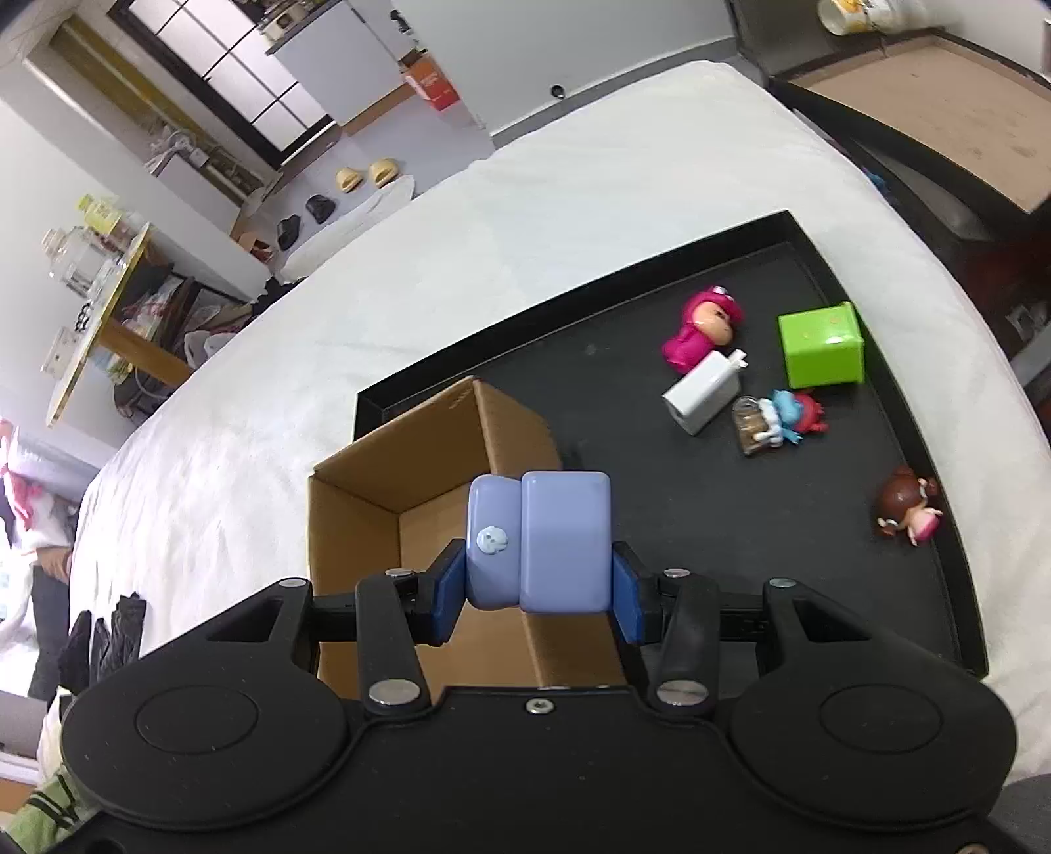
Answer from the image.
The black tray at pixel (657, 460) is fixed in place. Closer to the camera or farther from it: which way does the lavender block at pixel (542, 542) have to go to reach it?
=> farther
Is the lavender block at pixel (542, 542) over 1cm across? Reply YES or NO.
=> YES
